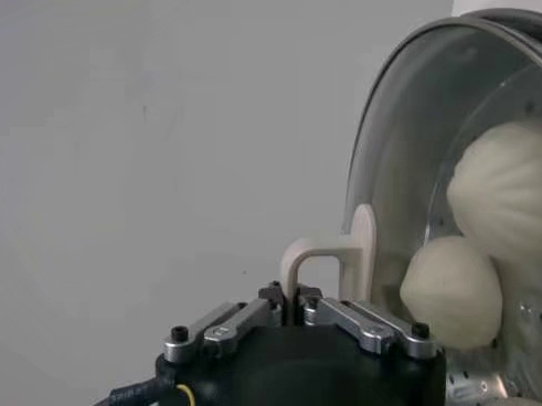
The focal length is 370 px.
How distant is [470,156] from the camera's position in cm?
19.5

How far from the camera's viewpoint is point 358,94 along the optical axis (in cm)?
49.2

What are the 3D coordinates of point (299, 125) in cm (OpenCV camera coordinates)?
(3.9, -10.5, 49.6)

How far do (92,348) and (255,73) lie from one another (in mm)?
463

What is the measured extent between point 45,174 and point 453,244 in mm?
503

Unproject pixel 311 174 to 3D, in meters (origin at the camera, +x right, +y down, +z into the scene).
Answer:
(0.056, -0.039, 0.507)

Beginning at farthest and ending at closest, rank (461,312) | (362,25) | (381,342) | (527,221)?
(362,25), (461,312), (527,221), (381,342)

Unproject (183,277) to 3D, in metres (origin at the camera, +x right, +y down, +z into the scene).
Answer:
(-0.126, 0.108, 0.523)

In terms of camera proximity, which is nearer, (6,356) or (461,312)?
(461,312)

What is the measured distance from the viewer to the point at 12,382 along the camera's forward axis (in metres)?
0.54

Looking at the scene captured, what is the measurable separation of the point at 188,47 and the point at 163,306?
1.184 feet

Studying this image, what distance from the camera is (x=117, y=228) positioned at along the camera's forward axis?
508 millimetres

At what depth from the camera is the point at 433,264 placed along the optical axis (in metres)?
0.26

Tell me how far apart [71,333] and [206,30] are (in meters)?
0.47

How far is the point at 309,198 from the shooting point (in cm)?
51.2

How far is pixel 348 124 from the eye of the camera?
0.50 meters

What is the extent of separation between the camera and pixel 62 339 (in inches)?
20.87

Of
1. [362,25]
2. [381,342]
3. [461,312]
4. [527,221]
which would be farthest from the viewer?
[362,25]

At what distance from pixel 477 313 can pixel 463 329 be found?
1.6 centimetres

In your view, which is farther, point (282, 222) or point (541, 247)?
point (282, 222)

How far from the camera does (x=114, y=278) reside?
51.9 centimetres

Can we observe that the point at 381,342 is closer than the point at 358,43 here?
Yes

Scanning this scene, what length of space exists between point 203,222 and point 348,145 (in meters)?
0.23
